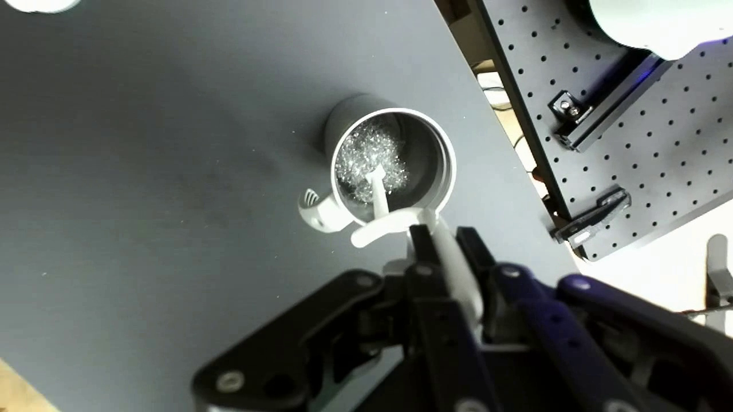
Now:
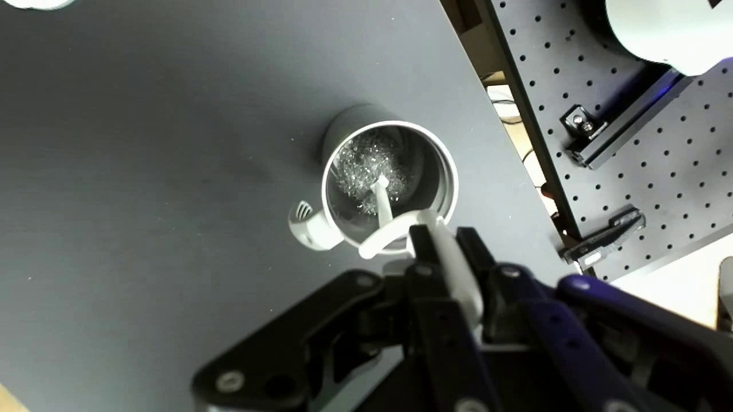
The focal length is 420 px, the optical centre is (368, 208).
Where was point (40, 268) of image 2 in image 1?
[54, 263]
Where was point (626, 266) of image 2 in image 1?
[614, 244]
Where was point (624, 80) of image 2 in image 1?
[608, 66]
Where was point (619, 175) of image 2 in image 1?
[605, 157]
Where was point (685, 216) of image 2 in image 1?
[668, 194]
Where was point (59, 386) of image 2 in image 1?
[77, 376]
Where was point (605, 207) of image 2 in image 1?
[592, 188]
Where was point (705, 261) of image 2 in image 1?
[690, 238]
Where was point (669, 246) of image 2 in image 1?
[654, 223]
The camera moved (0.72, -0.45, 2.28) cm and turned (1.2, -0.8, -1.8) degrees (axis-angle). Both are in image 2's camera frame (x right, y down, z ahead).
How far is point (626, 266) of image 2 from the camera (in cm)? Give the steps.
Match in image 1: (614, 244)
Lens distortion: small
With the camera's turn undone = (614, 244) rotated by (-1.2, 0.8, 1.8) degrees = (621, 261)
Disparity in x = 621 - 626 = -5 px, too small to triangulate
Depth by eye ~ 54.3 cm
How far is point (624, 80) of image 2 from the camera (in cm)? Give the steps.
Match in image 1: (608, 66)
Lens distortion: small
With the camera's turn undone = (608, 66) rotated by (-1.2, 0.8, 1.8) degrees = (618, 82)
Disparity in x = 618 - 624 = -6 px, too small to triangulate
Depth by eye ~ 48.0 cm
